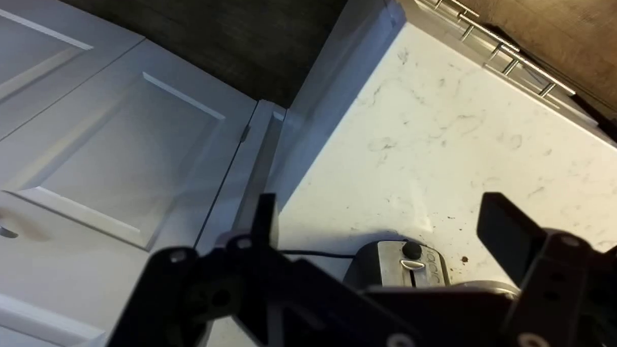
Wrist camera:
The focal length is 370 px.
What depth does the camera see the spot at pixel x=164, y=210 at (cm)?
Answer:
87.1 cm
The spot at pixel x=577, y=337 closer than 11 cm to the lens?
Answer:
yes
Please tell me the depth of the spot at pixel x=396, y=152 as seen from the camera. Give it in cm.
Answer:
51.5 cm
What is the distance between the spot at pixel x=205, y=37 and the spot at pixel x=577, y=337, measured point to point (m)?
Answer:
1.283 m
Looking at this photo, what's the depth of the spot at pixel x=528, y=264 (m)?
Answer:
0.129 m
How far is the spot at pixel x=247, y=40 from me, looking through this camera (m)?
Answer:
1.193 m
